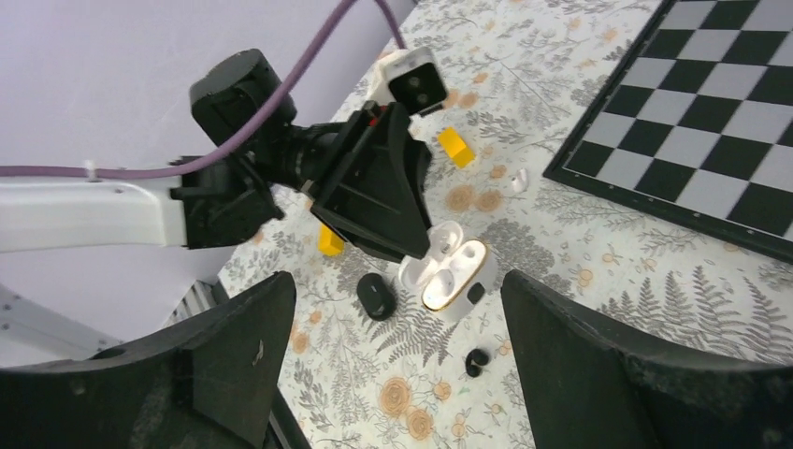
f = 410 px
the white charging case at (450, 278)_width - 5.2 cm.
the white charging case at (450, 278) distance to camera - 24.8 cm.
